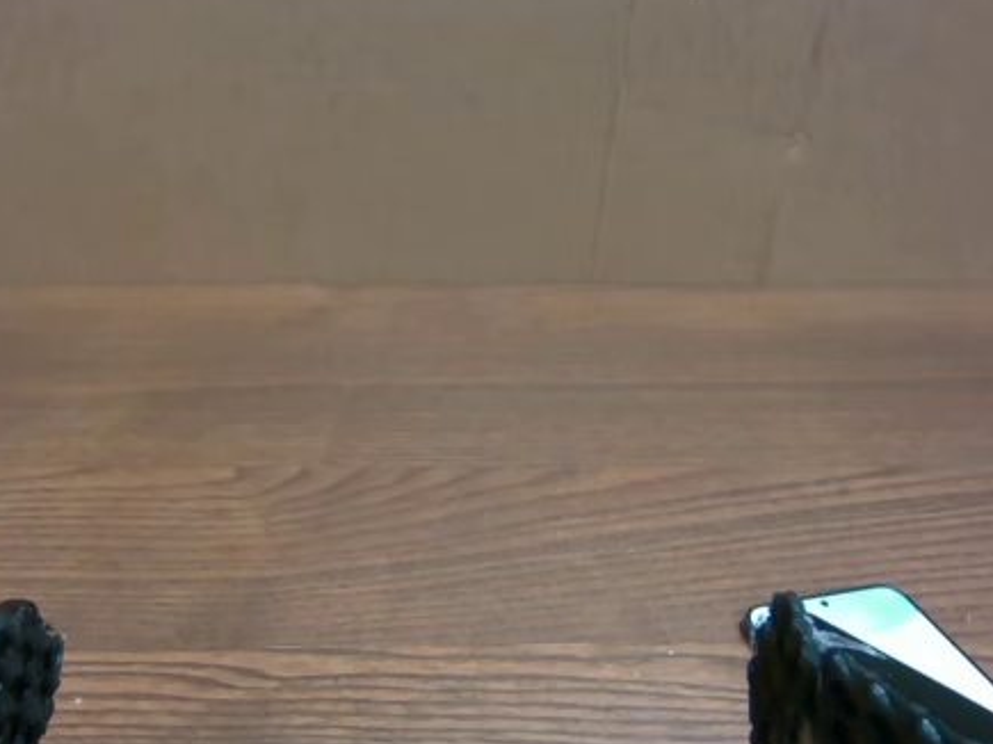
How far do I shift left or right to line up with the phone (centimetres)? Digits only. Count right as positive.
+19.3
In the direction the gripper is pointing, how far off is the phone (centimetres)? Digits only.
16.3
